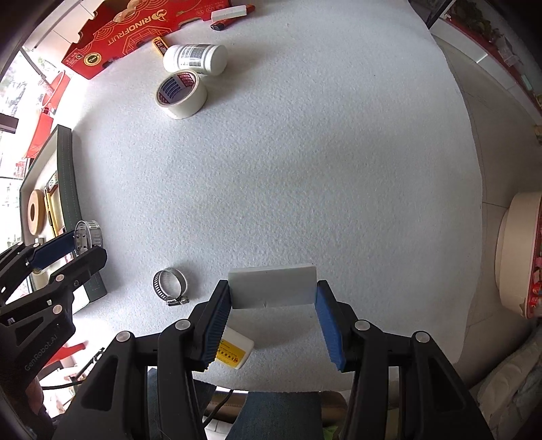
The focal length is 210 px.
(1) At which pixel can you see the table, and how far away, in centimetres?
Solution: x=305, y=169, 18.9 cm
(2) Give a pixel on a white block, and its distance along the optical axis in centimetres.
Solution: x=273, y=286, 11.2 cm
